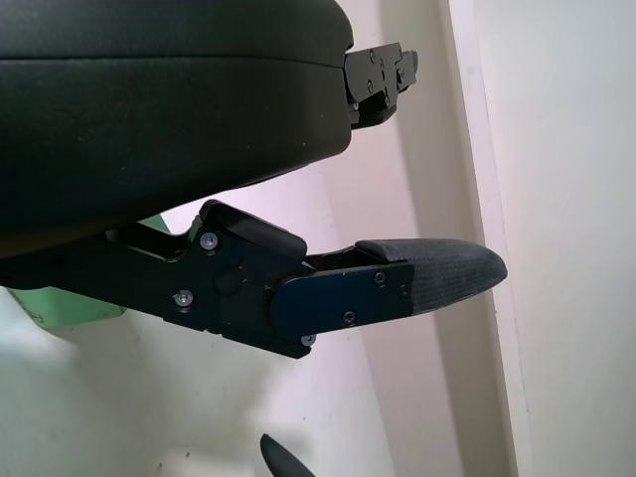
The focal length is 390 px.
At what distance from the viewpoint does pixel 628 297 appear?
0.512 m

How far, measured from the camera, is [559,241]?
51.6cm

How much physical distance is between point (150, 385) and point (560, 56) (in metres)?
0.553

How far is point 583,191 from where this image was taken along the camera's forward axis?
0.496 m

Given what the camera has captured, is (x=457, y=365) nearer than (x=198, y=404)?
No

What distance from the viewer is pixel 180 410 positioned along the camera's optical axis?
0.730 feet

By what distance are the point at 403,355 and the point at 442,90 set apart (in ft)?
1.289

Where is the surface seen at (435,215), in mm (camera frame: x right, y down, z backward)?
(170, -28, -558)

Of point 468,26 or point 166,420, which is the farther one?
point 468,26

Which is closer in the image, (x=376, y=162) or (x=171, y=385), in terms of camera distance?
(x=171, y=385)

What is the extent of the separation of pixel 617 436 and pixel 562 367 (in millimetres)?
129

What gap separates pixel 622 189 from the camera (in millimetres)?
485

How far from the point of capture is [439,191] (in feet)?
1.798

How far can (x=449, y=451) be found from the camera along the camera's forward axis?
0.637 metres

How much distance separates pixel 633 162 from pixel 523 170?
0.125 meters

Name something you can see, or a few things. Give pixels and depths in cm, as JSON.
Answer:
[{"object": "green block", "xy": [70, 303], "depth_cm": 14.5}]

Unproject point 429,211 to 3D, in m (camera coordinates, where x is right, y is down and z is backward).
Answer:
(0.161, -0.034, -0.559)

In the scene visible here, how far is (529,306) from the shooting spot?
1.784 ft
